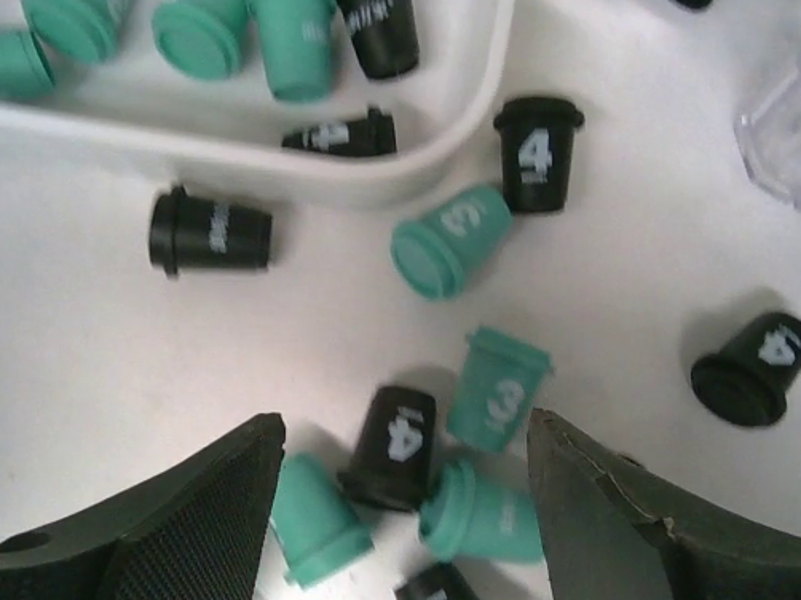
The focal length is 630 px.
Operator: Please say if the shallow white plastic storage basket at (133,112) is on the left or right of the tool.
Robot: left
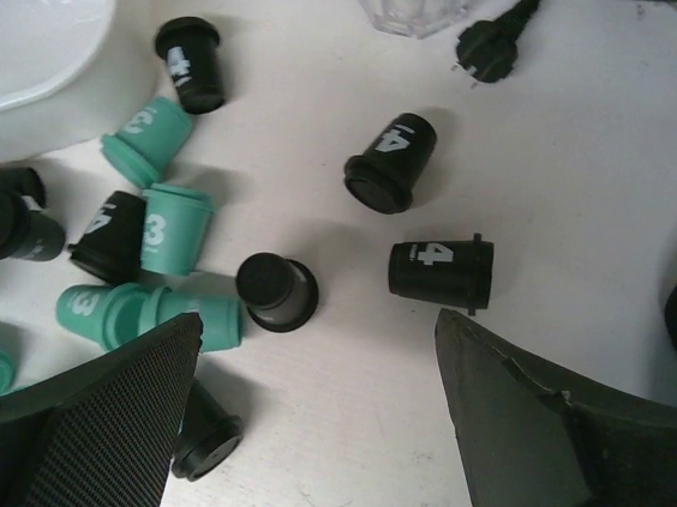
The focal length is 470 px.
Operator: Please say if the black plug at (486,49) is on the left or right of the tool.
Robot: right
